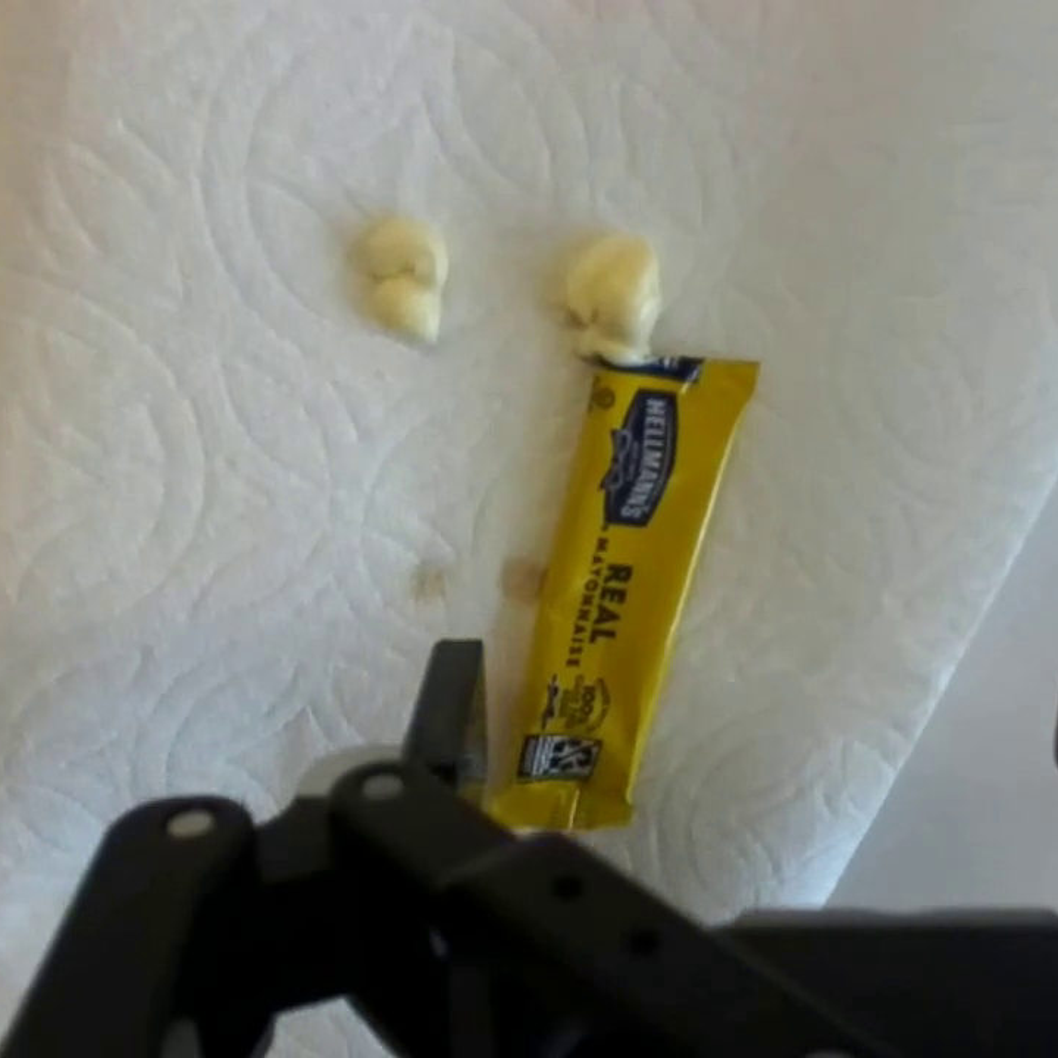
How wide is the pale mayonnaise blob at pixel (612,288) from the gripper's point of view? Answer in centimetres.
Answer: ~1.5 centimetres
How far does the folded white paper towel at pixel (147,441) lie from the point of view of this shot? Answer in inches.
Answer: ~6.4 inches
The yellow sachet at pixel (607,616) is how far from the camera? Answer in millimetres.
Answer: ~181 millimetres
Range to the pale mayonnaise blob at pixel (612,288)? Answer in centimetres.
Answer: ~15.3 centimetres
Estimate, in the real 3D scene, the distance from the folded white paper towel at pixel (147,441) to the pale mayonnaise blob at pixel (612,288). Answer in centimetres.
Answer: ~7.4 centimetres
